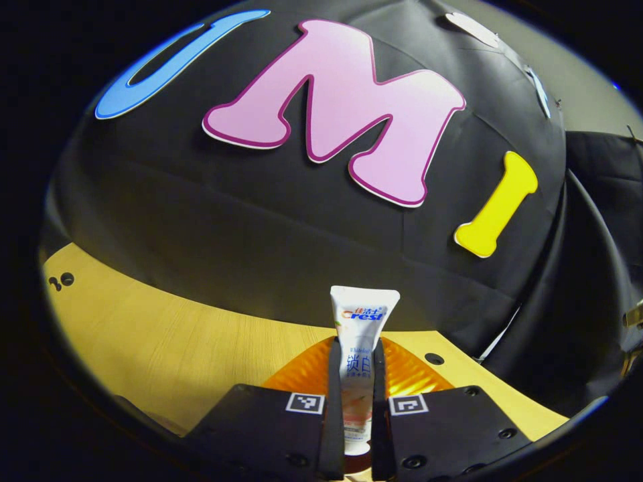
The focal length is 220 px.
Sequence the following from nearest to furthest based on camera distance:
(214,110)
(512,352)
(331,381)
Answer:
(331,381) < (214,110) < (512,352)

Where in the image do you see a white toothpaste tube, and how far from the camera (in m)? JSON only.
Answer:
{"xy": [363, 314], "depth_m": 0.125}

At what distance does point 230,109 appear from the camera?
22.1 cm

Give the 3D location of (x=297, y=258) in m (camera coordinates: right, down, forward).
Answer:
(-0.039, 0.031, 0.342)

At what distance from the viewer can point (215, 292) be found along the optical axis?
345mm

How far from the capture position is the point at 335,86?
0.232m

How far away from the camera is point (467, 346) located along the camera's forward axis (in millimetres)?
549

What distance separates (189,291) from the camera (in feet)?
1.108

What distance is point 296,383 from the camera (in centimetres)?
7.9

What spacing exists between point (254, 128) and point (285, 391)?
30.6 cm

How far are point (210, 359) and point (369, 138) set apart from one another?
44.1 centimetres

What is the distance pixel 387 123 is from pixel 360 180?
0.375 ft

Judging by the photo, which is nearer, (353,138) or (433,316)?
(353,138)

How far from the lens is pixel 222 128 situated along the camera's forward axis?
231mm

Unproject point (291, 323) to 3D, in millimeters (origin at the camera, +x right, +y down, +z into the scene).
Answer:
(-69, 191, 411)

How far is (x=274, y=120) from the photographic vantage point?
244mm

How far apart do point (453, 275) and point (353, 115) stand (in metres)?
0.437

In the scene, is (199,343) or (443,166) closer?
(199,343)
